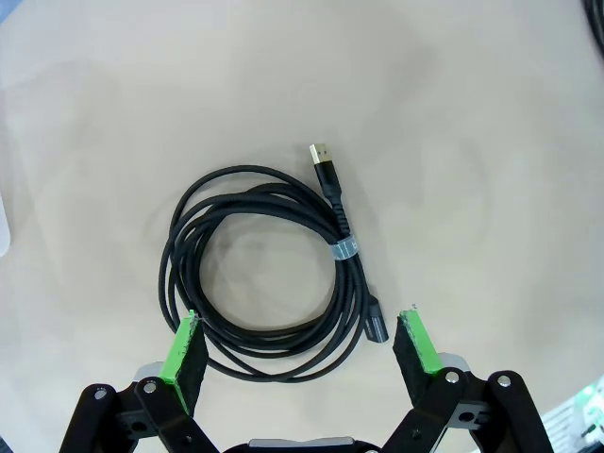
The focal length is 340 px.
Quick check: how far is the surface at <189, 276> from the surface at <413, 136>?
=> 18.0 cm
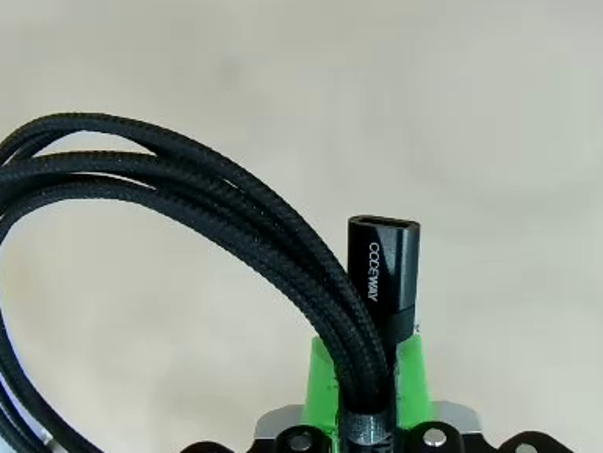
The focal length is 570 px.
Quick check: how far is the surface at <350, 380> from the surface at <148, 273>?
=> 26.2 cm
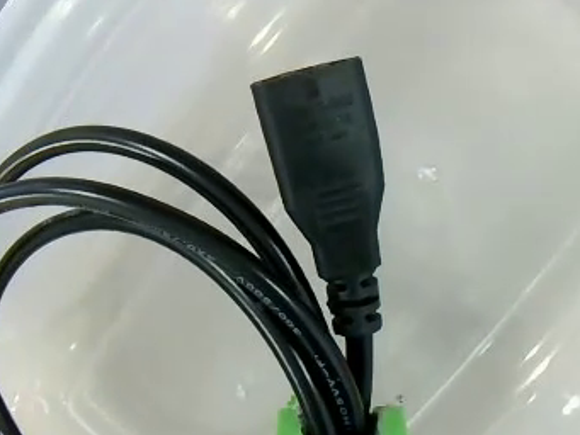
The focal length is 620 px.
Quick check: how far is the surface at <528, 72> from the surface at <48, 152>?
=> 17.3 cm
